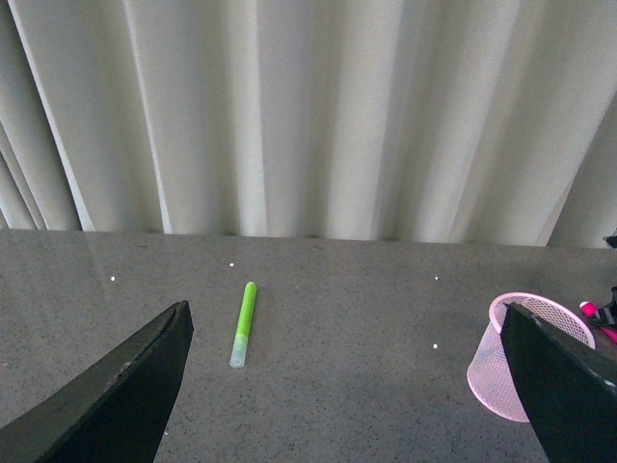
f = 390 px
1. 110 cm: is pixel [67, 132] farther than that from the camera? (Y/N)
N
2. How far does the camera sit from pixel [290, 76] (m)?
0.515 m
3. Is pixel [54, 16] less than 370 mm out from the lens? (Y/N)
N
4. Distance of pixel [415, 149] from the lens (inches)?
24.3 in
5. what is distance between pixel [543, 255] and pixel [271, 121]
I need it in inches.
19.8 in
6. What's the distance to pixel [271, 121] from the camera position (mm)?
539 mm
